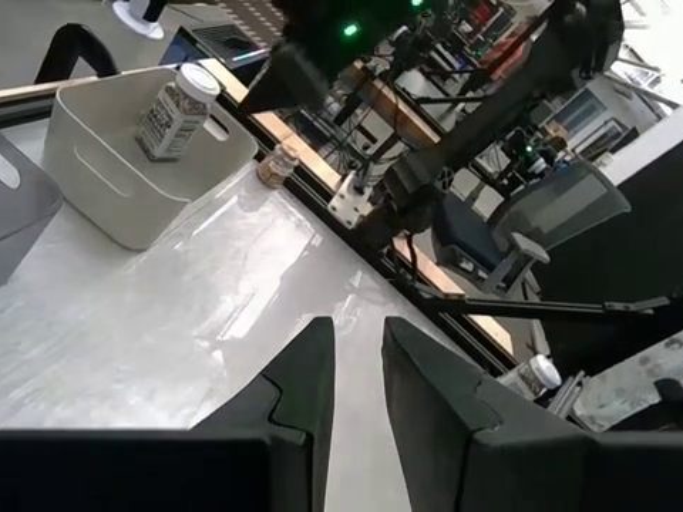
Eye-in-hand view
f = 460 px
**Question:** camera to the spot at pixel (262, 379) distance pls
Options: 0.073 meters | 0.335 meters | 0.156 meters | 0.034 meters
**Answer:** 0.073 meters

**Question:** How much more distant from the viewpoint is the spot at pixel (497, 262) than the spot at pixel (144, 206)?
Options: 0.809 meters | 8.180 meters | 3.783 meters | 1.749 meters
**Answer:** 1.749 meters

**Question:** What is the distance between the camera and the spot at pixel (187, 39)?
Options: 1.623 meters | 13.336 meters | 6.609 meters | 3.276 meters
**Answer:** 1.623 meters

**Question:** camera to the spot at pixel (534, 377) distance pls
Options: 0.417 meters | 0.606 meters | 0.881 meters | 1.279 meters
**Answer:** 0.606 meters

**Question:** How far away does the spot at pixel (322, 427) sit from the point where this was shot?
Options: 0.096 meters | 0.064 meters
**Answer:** 0.064 meters

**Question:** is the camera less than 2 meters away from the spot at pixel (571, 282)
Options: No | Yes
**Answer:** No

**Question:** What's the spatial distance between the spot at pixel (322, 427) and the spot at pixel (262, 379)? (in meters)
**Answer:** 0.014 meters.

